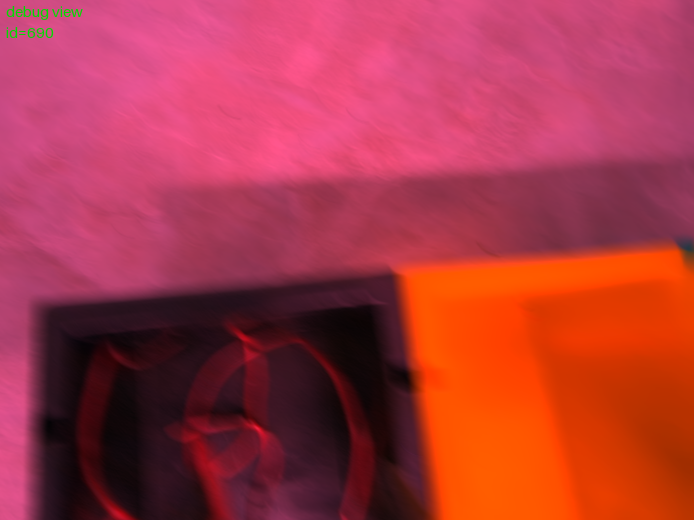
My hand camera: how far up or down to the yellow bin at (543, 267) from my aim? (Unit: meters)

up by 0.027

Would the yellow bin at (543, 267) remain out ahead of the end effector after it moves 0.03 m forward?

yes

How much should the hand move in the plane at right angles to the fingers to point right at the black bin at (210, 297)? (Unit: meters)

left by 0.026, up by 0.026

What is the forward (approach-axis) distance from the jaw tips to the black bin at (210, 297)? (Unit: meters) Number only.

0.042

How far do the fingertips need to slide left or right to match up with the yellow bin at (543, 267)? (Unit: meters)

right by 0.095

